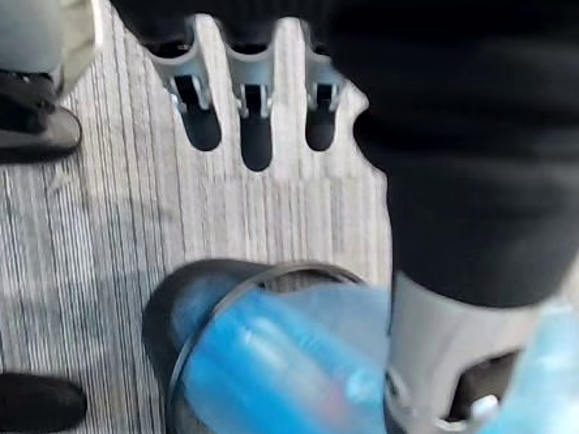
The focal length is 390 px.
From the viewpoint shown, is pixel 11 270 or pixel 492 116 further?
pixel 11 270

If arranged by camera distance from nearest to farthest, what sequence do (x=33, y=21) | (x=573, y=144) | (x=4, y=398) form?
(x=573, y=144) → (x=33, y=21) → (x=4, y=398)

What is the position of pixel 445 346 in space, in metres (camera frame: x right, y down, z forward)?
(0.025, 0.021, 0.062)

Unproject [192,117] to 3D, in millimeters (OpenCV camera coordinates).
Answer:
(-40, -41, 166)

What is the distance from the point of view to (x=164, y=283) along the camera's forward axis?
1.672ft

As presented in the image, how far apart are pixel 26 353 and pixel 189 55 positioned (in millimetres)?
474

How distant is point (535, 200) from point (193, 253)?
515 mm

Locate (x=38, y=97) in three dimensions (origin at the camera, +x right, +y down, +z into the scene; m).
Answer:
(-0.142, -0.068, 0.232)

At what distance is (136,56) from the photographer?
494 mm

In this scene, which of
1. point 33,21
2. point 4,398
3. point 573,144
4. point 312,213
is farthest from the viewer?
point 312,213

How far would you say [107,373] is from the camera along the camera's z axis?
1.640 feet

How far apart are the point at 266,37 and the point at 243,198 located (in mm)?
442

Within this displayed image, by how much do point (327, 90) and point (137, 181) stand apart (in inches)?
15.83

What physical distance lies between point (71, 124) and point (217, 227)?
0.682ft

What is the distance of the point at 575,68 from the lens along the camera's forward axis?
0.135 ft

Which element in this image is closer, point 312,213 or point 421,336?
point 421,336

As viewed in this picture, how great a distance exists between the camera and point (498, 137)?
4.6cm

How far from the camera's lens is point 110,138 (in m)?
0.487

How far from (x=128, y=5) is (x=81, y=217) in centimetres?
46.1

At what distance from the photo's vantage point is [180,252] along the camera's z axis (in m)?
0.528

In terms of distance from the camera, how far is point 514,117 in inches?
1.77

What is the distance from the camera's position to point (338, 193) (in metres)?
0.630

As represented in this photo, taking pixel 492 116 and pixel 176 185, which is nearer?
pixel 492 116
